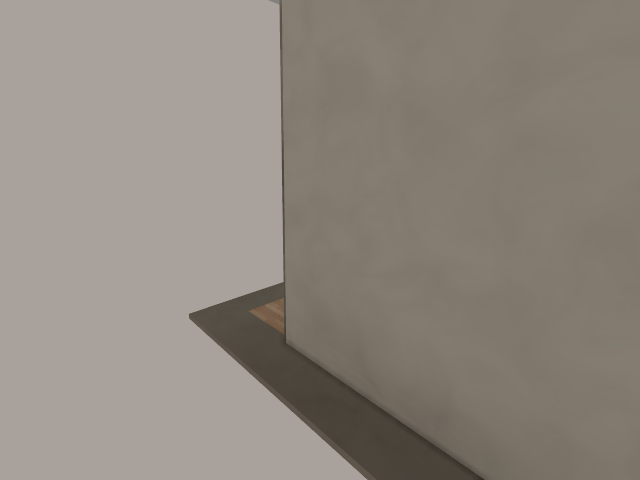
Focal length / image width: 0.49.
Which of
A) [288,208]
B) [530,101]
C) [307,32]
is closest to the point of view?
[530,101]

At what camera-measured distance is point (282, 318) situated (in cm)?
299.4

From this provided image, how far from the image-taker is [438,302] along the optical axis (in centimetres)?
157.3

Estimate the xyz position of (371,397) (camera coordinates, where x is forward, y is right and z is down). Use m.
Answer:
(2.027, 0.322, 0.985)

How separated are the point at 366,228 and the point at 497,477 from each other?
1339 mm

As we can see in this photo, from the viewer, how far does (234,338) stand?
267.4 centimetres

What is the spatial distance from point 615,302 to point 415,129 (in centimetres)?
99.6

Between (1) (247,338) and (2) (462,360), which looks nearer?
(2) (462,360)

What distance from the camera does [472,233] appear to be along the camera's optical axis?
1396 millimetres

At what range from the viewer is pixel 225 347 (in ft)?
8.442

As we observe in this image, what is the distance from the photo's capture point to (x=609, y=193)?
1056 mm

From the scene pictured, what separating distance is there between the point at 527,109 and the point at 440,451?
5.513 ft

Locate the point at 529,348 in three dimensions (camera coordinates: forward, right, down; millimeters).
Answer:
(1316, 850, 440)

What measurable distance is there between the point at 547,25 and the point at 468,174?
21.33 inches

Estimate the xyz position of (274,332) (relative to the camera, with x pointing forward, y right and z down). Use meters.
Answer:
(2.771, -0.389, 0.790)

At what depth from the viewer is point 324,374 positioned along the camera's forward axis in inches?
89.45

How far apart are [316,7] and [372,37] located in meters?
0.457

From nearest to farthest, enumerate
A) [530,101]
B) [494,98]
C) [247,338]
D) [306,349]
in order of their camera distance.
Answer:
1. [530,101]
2. [494,98]
3. [306,349]
4. [247,338]

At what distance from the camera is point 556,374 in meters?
1.262

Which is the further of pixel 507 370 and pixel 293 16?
pixel 293 16

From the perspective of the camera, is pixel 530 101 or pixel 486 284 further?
pixel 486 284

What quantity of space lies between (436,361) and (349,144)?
122.8 cm

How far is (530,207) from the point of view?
48.17 inches
